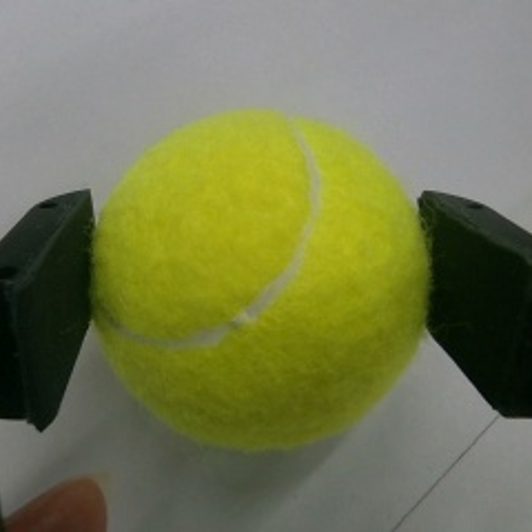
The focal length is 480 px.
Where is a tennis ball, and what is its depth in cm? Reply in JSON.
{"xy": [260, 260], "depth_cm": 7.0}
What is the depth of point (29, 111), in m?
0.145
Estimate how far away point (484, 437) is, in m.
0.125
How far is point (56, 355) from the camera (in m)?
0.085
